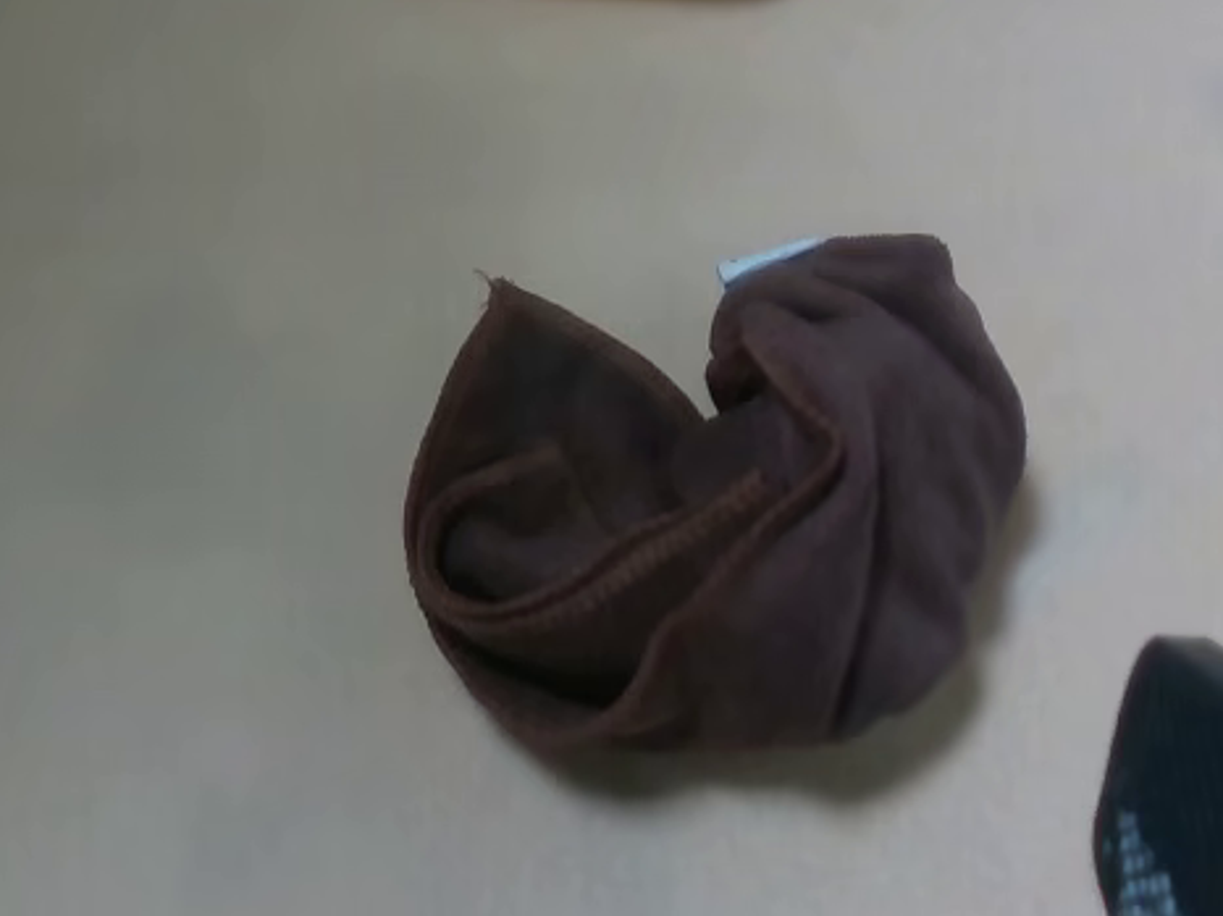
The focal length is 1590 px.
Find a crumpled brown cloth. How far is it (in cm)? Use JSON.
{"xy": [730, 505], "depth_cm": 32.4}
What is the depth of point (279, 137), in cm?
44.9
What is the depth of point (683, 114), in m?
0.453
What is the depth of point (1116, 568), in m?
0.382
